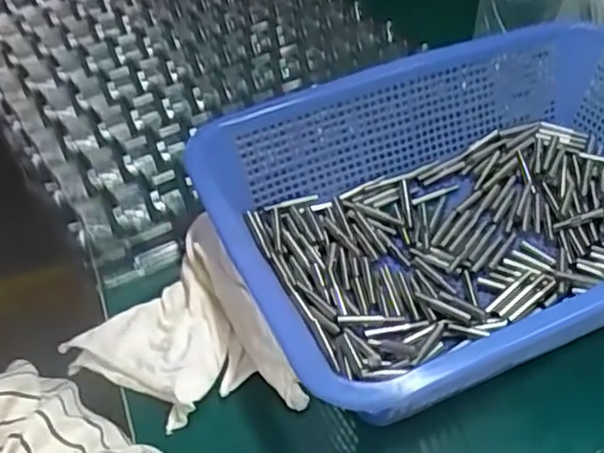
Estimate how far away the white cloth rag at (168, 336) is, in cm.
40.8
